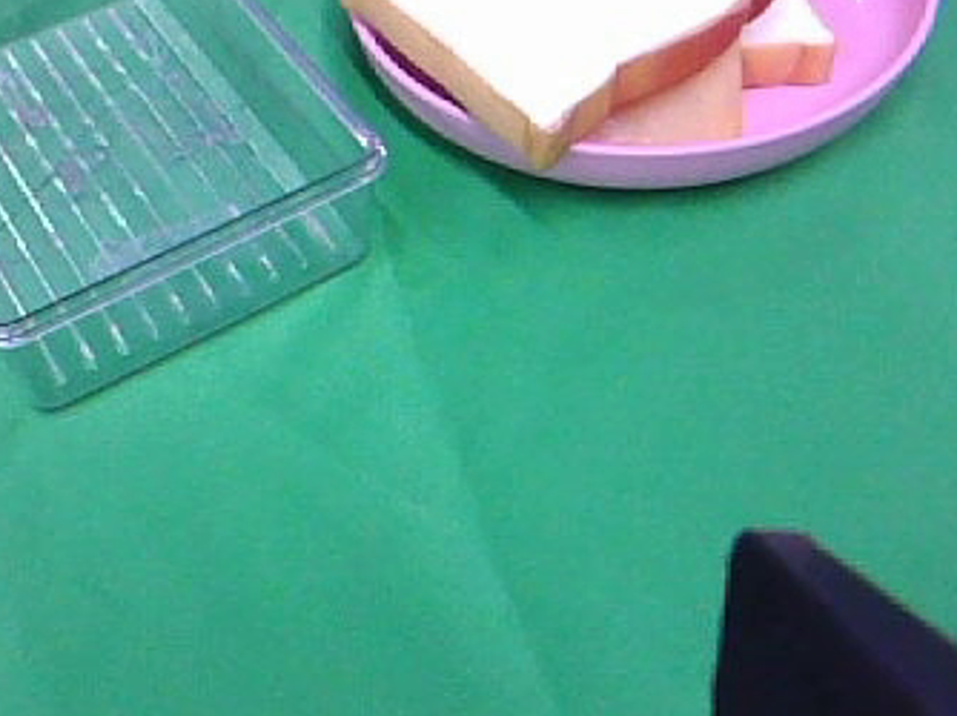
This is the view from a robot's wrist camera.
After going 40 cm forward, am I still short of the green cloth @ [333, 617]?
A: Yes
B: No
B
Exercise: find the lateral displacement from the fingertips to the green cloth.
Right 0.6 cm.
